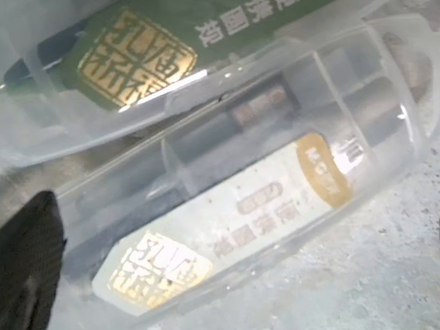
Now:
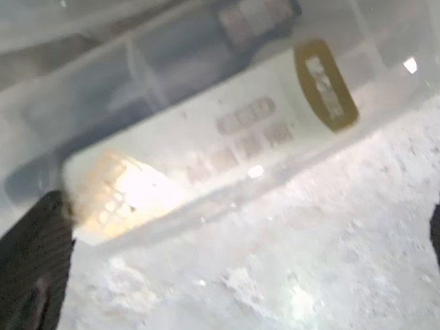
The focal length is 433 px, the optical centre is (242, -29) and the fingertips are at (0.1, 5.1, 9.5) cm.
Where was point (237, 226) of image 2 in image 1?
[259, 290]
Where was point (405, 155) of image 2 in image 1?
[399, 217]
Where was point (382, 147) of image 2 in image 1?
[379, 212]
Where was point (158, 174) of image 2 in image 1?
[189, 250]
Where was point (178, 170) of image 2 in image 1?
[206, 246]
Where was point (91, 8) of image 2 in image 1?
[132, 118]
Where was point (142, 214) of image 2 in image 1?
[178, 286]
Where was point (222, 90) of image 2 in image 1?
[240, 178]
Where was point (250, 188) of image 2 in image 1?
[268, 258]
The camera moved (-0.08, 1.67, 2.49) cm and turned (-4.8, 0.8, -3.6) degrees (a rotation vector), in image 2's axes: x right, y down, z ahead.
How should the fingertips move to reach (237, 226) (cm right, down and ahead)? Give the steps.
Same point in image 1: (259, 290)
Lens distortion: small, but non-square pixels can throw off triangulation
Depth ~ 12.1 cm
Right of the camera ~ -0.2 cm
Down from the camera ~ 6.7 cm
From the fingertips = (right, down, depth) - fingertips = (-0.2, 6.7, 12.1) - (0.1, 5.1, 9.5) = (-0.3, 1.6, 2.6) cm
Between the fingers? no
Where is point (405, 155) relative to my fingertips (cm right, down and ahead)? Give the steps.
Same point in image 1: (399, 217)
Lens distortion: small
With the camera's turn undone = (399, 217) rotated by (4.8, -0.8, 3.6) degrees = (372, 179)
Disparity in x = 372 - 405 = -33 px
Pixels from centre = 372 - 242 = 130 px
Depth = (focal length * move right - pixels from centre * move ahead) / disparity = (433 * (-0.08) - 130 * 2.49) / (-33) = (-34.64 - 323.7) / (-33) = -358.34 / (-33) = 10.9 cm
Right of the camera ~ 4.1 cm
Down from the camera ~ 4.3 cm
From the fingertips = (right, down, depth) - fingertips = (4.1, 4.3, 10.9) - (0.1, 5.1, 9.5) = (4.0, -0.8, 1.4) cm
Between the fingers? no
